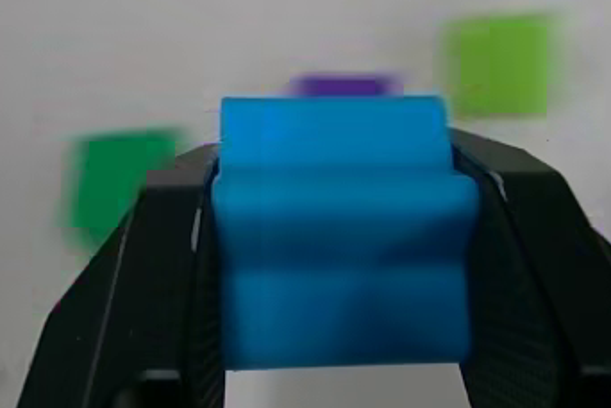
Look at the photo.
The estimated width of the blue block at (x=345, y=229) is 1.1 inches.
